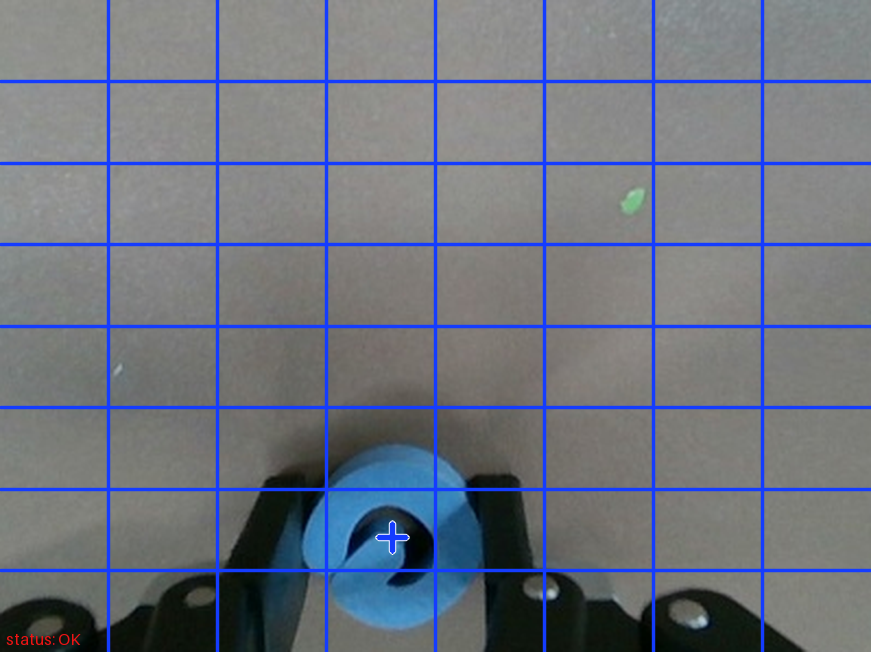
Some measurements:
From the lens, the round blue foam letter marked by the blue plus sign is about 15.0cm away.
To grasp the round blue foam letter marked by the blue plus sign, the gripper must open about 3.2cm.
